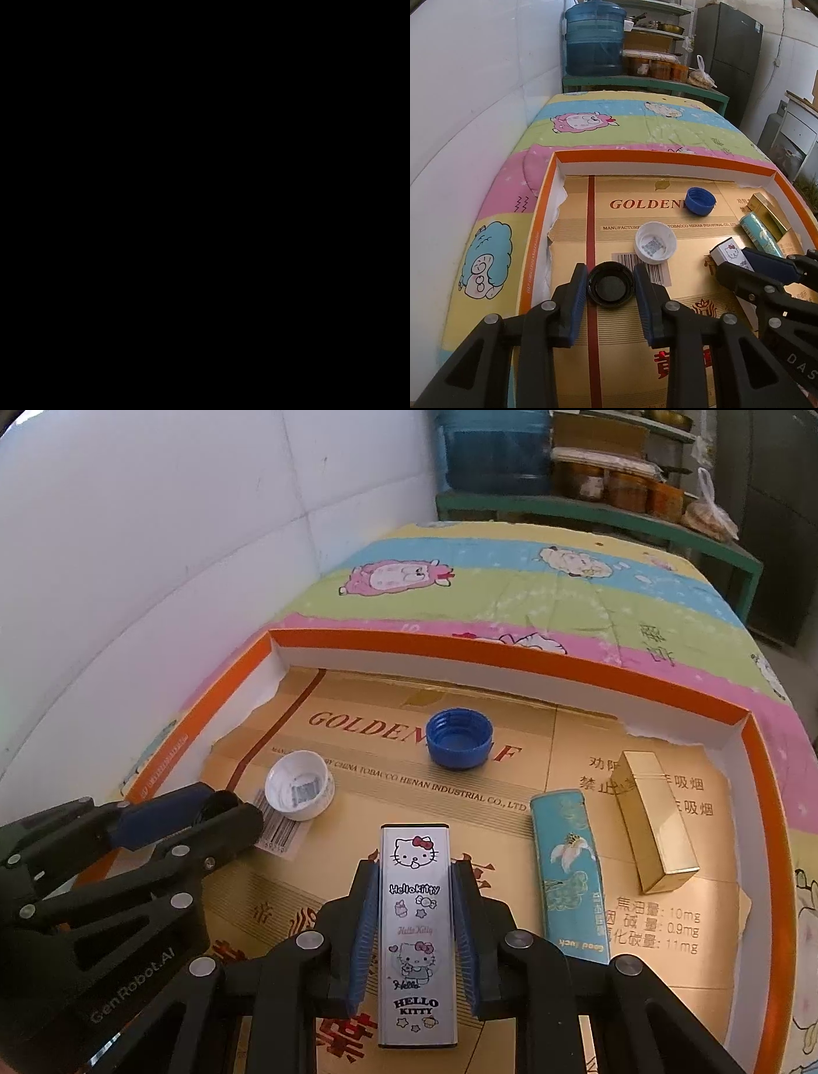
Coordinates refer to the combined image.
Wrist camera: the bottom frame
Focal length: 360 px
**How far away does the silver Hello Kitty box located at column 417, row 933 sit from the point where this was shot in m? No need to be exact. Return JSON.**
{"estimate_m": 0.10}

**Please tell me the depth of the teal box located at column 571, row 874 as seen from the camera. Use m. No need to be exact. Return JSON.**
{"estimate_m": 0.11}

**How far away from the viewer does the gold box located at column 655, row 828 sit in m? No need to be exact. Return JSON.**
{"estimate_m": 0.11}

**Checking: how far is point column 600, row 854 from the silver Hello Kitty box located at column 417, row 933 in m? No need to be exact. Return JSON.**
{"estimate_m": 0.08}

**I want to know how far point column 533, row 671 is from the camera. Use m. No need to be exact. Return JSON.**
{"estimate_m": 0.18}

